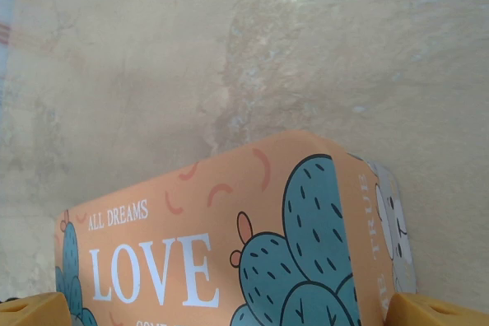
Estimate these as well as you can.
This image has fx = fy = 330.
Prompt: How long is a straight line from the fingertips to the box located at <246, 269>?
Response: 13 millimeters

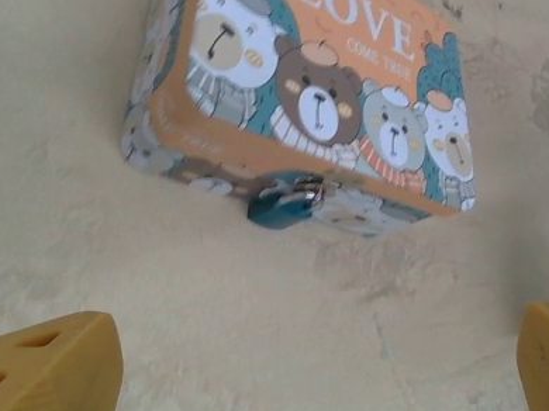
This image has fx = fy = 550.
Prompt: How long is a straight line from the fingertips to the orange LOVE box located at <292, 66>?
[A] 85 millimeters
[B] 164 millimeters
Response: [B] 164 millimeters

